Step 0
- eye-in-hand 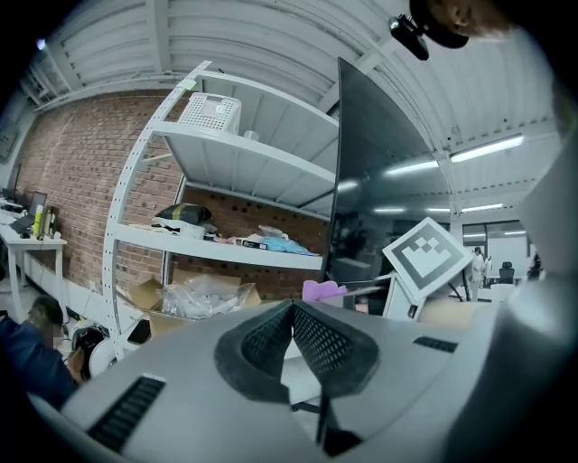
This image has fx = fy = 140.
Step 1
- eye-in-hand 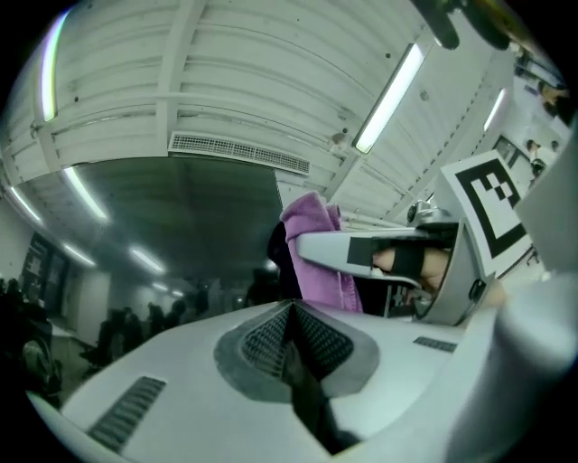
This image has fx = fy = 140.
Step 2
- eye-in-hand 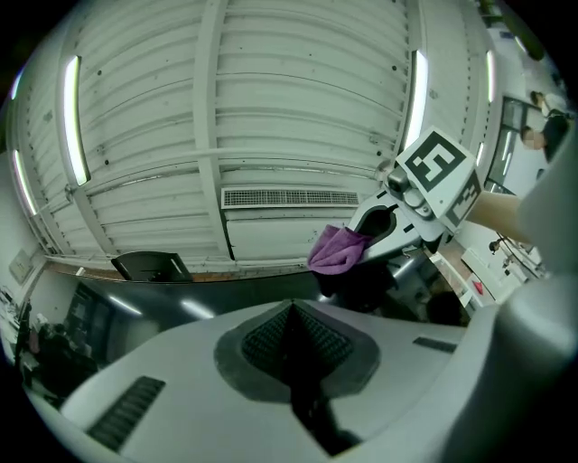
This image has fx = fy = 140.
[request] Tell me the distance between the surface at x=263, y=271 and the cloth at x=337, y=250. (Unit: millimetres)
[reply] About 1346 millimeters
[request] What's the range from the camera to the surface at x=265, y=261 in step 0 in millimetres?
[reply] About 467 millimeters
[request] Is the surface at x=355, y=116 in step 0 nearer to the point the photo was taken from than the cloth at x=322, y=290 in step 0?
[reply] No
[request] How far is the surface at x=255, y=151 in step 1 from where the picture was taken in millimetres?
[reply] About 1042 millimeters
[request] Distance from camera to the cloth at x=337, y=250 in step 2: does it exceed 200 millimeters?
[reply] No
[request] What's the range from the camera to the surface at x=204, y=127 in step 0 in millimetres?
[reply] About 411 millimeters
